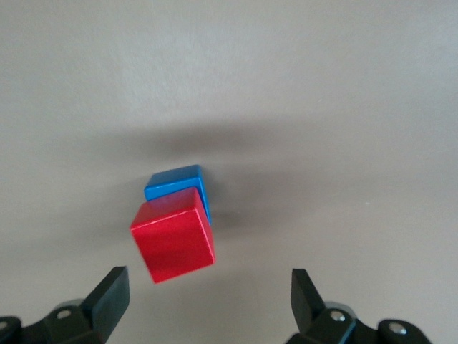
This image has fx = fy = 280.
> How far away is the red block at 170,229 from the hand's fingertips? Roughly is fine. Spell it out.
five centimetres
> What's the move from fingertips to the blue cube at 164,183, per gripper axis? Roughly is fine. Spell it out.
left: four centimetres, up: four centimetres, forward: eight centimetres
